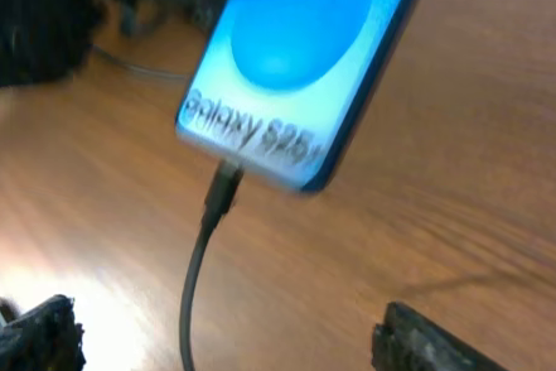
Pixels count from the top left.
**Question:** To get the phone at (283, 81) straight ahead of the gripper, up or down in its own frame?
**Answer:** up

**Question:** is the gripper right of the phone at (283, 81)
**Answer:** no

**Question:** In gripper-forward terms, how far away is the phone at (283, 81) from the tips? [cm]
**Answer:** 7

